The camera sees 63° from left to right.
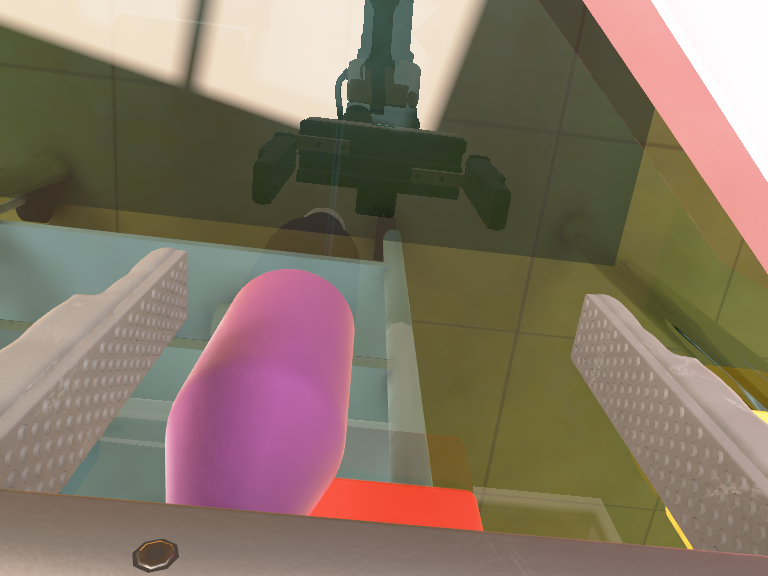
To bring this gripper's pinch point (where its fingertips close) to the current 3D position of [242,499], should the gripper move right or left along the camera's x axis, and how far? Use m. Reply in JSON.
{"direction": "left", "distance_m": 0.037}

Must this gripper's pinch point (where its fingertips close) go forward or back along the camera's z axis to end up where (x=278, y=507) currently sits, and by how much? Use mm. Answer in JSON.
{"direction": "back", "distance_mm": 39}

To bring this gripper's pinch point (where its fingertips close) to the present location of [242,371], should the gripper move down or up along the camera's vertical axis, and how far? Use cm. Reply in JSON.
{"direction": "down", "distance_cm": 2.0}

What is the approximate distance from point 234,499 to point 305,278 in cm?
13.2

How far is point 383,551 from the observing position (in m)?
0.072

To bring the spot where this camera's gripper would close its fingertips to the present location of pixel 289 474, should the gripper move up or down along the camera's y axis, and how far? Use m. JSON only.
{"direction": "down", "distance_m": 0.046}

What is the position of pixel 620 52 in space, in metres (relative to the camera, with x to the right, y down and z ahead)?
(0.097, -0.097, 0.260)

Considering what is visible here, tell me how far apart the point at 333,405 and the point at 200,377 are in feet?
0.143

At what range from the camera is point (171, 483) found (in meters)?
0.176

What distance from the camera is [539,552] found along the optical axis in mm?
75

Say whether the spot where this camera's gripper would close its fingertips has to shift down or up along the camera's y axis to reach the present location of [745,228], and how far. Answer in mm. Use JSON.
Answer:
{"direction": "up", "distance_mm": 32}

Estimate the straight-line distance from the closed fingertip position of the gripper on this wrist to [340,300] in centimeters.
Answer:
8.0

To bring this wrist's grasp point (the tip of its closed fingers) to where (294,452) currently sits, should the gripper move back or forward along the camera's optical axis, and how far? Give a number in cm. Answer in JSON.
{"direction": "back", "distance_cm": 2.6}

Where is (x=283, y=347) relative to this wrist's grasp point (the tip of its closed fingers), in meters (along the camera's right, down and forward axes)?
(-0.035, 0.014, 0.006)

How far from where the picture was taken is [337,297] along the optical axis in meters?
0.284

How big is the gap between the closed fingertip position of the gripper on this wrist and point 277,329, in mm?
43

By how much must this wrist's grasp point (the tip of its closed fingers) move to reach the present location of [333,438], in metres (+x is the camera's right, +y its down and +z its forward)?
(-0.017, 0.042, -0.006)

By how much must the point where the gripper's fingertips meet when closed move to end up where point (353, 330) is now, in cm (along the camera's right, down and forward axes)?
(-1.4, 1.4, 8.2)

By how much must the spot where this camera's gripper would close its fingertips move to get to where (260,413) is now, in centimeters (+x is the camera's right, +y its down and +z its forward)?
(-3.7, 3.1, -2.3)

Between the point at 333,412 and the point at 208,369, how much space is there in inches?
1.68
